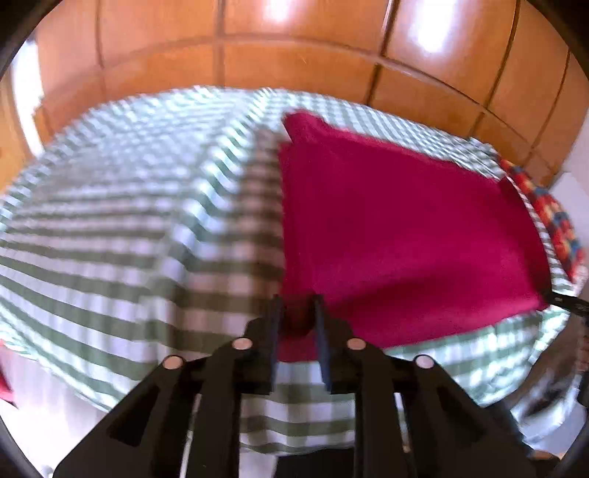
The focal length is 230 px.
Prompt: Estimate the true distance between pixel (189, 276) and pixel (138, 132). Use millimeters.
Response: ~333 mm

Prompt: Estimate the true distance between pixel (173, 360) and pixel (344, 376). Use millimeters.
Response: ~59 mm

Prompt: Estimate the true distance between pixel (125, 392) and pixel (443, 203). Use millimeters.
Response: ~305 mm

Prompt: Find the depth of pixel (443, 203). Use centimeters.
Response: Looks like 17.5 cm.

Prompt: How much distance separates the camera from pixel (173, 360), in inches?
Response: Maybe 2.5 in.

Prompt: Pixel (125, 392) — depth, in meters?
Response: Approximately 0.105 m.

